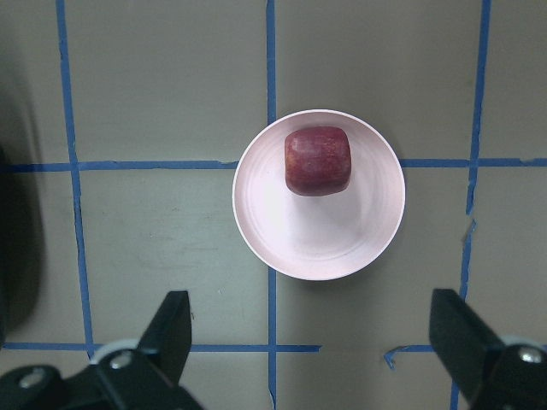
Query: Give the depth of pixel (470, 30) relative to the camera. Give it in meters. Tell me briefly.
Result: Somewhere near 0.448 m.
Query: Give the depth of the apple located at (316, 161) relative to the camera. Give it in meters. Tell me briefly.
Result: Somewhere near 0.395 m.
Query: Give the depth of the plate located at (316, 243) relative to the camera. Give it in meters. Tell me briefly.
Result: Somewhere near 0.486 m.
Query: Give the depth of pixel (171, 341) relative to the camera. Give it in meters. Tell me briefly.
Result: Somewhere near 0.121 m.
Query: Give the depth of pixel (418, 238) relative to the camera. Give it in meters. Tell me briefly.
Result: Somewhere near 0.489 m.
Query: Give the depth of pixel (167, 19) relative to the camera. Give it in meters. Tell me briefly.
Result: Somewhere near 0.451 m.
